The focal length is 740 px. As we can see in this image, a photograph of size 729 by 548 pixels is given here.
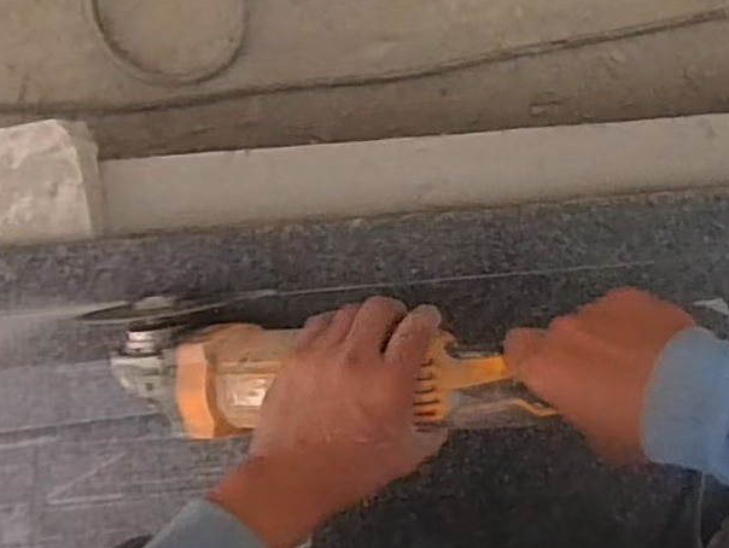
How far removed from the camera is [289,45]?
764mm

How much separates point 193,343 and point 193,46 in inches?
15.35

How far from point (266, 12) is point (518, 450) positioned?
495 mm

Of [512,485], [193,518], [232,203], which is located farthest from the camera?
[232,203]

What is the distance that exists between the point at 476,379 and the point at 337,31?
0.45 m

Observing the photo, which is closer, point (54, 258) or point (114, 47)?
point (54, 258)

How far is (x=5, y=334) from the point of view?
624mm

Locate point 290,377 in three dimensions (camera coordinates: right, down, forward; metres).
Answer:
(-0.039, 0.059, 0.452)

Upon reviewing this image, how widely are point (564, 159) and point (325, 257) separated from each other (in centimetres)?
20.7

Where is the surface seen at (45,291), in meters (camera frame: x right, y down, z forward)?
(-0.227, 0.012, 0.619)

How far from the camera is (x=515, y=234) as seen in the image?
0.56m

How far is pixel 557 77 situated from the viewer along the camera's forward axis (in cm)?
73.7

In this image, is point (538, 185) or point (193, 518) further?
point (538, 185)

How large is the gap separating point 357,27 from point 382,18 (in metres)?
0.03

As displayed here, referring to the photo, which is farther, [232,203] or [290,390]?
[232,203]

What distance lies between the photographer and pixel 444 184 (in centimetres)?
60.3

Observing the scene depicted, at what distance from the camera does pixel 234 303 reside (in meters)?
0.59

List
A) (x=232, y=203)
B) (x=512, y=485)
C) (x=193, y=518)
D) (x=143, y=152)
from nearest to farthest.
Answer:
(x=193, y=518)
(x=512, y=485)
(x=232, y=203)
(x=143, y=152)

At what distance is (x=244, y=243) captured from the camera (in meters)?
0.59

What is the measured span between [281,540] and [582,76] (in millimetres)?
541

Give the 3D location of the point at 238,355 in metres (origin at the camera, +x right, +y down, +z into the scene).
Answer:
(-0.076, 0.052, 0.511)

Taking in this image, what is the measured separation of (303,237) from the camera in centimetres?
58.5

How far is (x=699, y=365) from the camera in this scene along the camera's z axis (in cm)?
32.0
